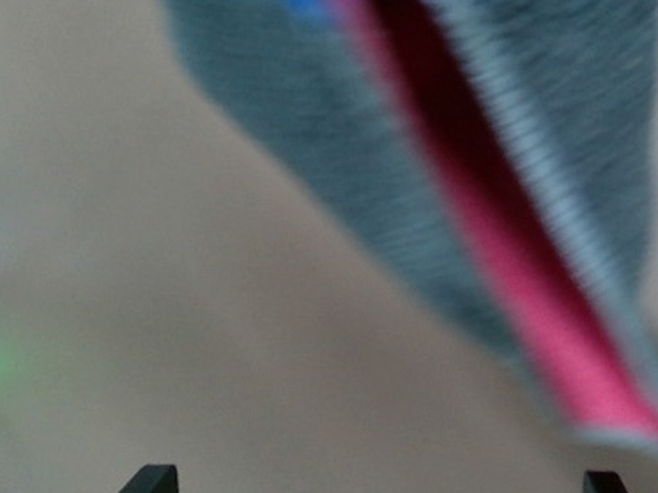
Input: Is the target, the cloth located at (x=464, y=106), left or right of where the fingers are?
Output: right
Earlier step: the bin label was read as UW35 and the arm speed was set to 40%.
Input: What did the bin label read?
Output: The bin label read UW35.
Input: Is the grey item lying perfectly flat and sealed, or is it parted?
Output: It is parted, with a gap showing its inner side.
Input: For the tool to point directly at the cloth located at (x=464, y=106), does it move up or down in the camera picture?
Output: up
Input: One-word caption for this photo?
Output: Fabric
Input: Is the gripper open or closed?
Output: Open, jaws wide apart
